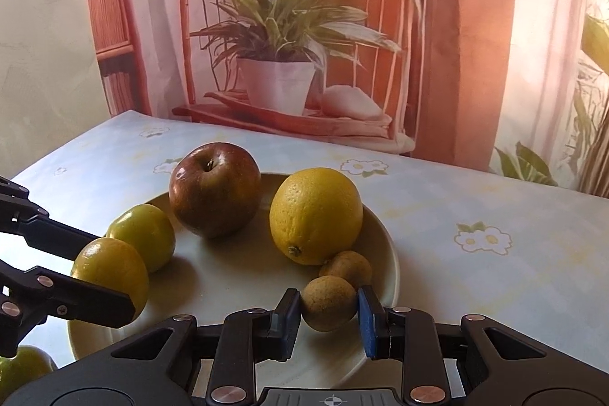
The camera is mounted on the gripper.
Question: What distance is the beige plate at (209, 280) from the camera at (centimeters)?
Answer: 19.8 centimeters

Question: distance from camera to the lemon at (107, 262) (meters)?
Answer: 0.139 meters

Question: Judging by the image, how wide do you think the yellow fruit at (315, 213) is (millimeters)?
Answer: 52 millimeters

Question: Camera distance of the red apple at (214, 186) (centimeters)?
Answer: 19.8 centimeters

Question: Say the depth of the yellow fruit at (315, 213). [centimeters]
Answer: 17.7 centimeters

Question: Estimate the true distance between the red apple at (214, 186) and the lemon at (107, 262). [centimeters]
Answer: 8.2 centimeters

